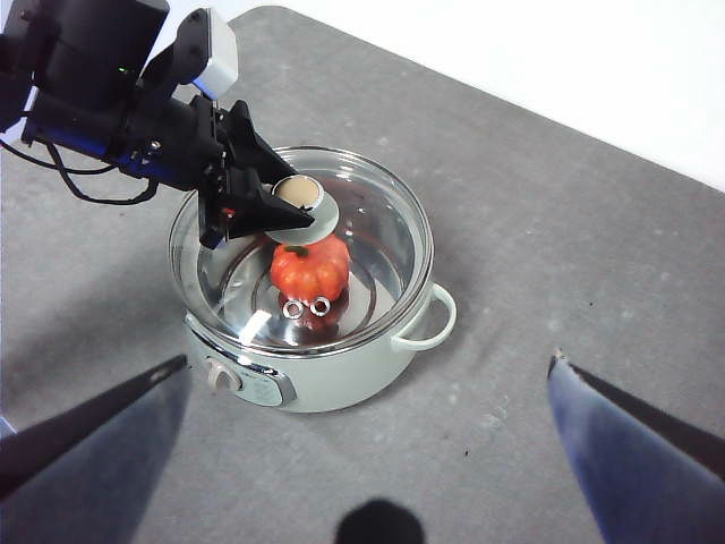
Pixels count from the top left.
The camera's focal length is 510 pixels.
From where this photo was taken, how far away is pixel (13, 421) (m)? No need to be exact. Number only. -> 0.51
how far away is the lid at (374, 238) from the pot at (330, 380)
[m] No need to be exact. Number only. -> 0.18
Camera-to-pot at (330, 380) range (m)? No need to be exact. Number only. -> 0.44
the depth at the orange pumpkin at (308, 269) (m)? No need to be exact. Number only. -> 0.49
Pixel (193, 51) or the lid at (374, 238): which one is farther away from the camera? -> lid at (374, 238)
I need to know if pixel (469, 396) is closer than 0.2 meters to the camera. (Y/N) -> N
